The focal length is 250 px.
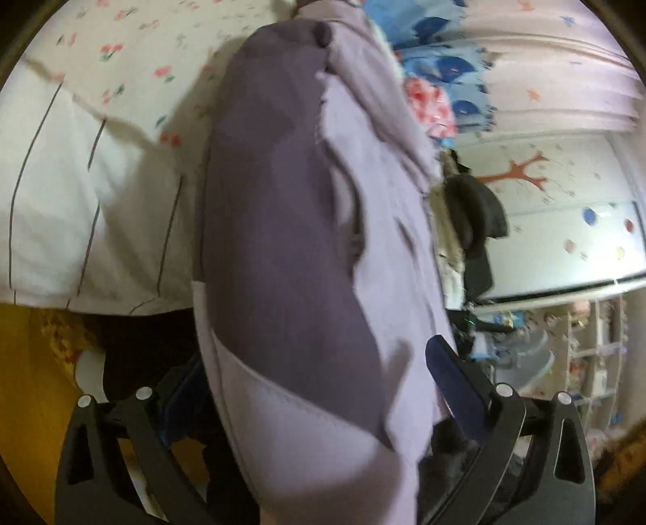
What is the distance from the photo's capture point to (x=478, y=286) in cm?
144.4

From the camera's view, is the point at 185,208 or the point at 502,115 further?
the point at 502,115

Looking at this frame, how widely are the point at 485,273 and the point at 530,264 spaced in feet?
1.296

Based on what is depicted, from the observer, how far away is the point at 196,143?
0.337 feet

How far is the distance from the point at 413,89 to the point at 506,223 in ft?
2.307

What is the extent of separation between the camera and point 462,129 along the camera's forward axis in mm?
1417

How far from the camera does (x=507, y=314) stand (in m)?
1.427

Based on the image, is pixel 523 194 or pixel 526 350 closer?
pixel 526 350

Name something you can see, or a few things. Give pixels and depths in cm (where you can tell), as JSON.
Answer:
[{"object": "black garment", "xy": [477, 226], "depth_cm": 73.2}, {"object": "dark purple panel", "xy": [291, 250]}, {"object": "white flower-print sheet", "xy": [121, 61]}, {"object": "striped white quilt", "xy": [61, 202]}, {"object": "yellow wooden floor", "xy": [24, 384]}]

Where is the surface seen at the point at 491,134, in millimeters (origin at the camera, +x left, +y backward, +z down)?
(-1306, -1385, -1055)

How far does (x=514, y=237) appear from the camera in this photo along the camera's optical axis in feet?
4.650

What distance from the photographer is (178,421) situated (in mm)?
65

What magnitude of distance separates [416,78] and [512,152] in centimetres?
128.3

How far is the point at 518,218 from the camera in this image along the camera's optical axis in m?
1.403

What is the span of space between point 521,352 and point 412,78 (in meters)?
1.364

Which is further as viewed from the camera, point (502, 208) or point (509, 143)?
point (509, 143)

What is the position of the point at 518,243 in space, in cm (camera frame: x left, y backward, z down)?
(-142.8, -139.8, -19.5)

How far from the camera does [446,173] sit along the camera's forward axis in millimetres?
1115
